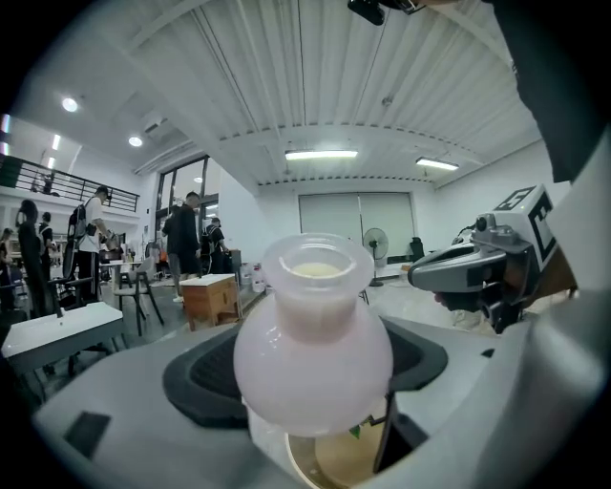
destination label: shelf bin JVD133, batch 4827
(1) Tell me how far it is between the surface at (215,350) and the surface at (195,320). Use metres.
Solution: 1.9 m
(2) what is distance of the surface at (270,151) to the camera
Use metres.
Solution: 2.3 m
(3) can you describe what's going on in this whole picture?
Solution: a pale pink, round-bellied vase is right up close to the camera, in front of the gripper's dark pads. behind it is a big white room with people standing on the left, some tables and stools, and a standing fan near the back. another gripper-like device with a black and white marker on it is on the right.
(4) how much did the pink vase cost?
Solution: i can't tell its price from a photo.
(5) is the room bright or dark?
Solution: it's fairly bright, with white ceiling lights on.
(6) What depth would a depth sensor at the camera report for the surface at (191,135) in metres?
Solution: 1.3 m
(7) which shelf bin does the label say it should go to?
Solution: shelf bin JVD133
(8) Quick check: how far is the container at (313,334) from the surface at (191,135) in metres?
Solution: 2.5 m
